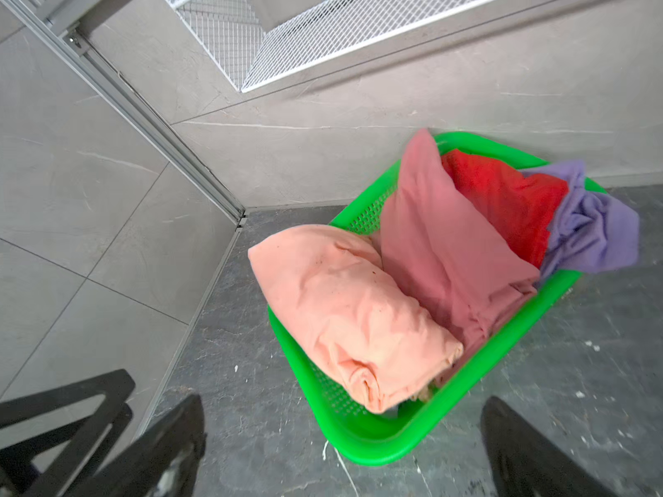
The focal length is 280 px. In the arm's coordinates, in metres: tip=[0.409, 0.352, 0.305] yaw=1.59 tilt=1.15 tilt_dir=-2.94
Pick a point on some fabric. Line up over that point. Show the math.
Fabric: at (451, 263)
Going straight down, the gripper lands at: (443, 451)
Error right in the image ≈ 0.053 m
Error up in the image ≈ 0.149 m
Image right, in the arm's axes = (cos(yaw), sin(yaw)) = (cos(1.59), sin(1.59)) = (-0.019, 1.000)
Image up, in the arm's axes = (-sin(yaw), cos(yaw)) = (-1.000, -0.019)
Move = error right × image right + error up × image up = 0.053 × (-0.019, 1.000) + 0.149 × (-1.000, -0.019) = (-0.150, 0.050) m
Target = tip + move = (0.409, 0.352) + (-0.150, 0.050) = (0.259, 0.402) m
Distance to move = √((-0.150)² + 0.050²) = 0.158 m
Lined up already (within 0.02 m)? 0.158 ≥ 0.02, so no
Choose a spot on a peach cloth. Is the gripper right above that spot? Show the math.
Peach cloth: at (365, 332)
Going straight down, the gripper lands at: (443, 451)
Error right in the image ≈ -0.046 m
Error up in the image ≈ 0.094 m
Image right, in the arm's axes = (cos(yaw), sin(yaw)) = (cos(1.59), sin(1.59)) = (-0.019, 1.000)
Image up, in the arm's axes = (-sin(yaw), cos(yaw)) = (-1.000, -0.019)
Move = error right × image right + error up × image up = -0.046 × (-0.019, 1.000) + 0.094 × (-1.000, -0.019) = (-0.093, -0.048) m
Target = tip + move = (0.409, 0.352) + (-0.093, -0.048) = (0.316, 0.304) m
Distance to move = √((-0.093)² + (-0.048)²) = 0.105 m
Lined up (within 0.02 m)? 0.105 ≥ 0.02, so no
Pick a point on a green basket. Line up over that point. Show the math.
Green basket: at (373, 439)
Going straight down, the gripper lands at: (443, 451)
Error right in the image ≈ -0.056 m
Error up in the image ≈ 0.008 m
Image right, in the arm's axes = (cos(yaw), sin(yaw)) = (cos(1.59), sin(1.59)) = (-0.019, 1.000)
Image up, in the arm's axes = (-sin(yaw), cos(yaw)) = (-1.000, -0.019)
Move = error right × image right + error up × image up = -0.056 × (-0.019, 1.000) + 0.008 × (-1.000, -0.019) = (-0.007, -0.056) m
Target = tip + move = (0.409, 0.352) + (-0.007, -0.056) = (0.402, 0.296) m
Distance to move = √((-0.007)² + (-0.056)²) = 0.056 m
Lined up already (within 0.02 m)? 0.056 ≥ 0.02, so no
